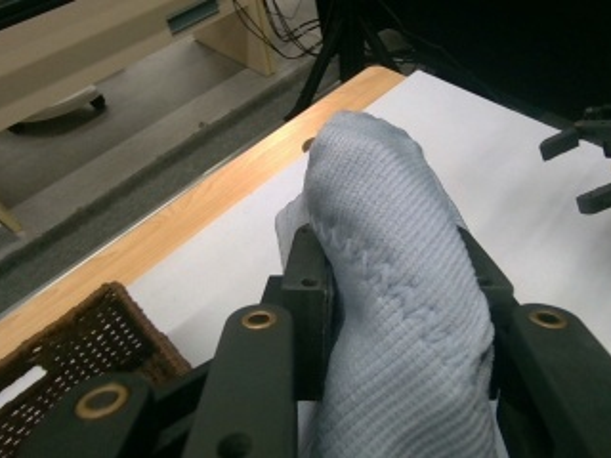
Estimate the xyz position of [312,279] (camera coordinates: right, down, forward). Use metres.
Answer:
(0.002, 0.010, 0.083)

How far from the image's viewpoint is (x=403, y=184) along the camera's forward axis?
0.263 feet

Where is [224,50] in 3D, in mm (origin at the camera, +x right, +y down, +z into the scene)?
(-385, -858, 2018)

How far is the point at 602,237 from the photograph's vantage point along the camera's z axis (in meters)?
0.49

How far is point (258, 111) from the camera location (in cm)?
175.4

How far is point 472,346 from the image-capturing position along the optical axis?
68 millimetres

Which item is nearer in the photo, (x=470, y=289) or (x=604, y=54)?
(x=470, y=289)

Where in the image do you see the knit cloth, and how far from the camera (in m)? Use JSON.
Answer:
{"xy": [398, 287], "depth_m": 0.074}

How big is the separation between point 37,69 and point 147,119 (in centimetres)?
52.9

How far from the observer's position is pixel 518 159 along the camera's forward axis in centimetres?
58.4

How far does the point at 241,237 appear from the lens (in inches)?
22.03

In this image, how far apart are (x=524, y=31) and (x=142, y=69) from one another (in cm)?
174.9

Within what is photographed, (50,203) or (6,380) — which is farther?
(50,203)

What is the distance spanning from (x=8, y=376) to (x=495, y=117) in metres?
0.69

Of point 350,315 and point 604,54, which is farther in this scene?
point 604,54

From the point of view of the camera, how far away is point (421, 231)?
76mm

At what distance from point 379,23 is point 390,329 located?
1.83 m

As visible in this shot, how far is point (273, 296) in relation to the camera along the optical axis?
8.5 centimetres
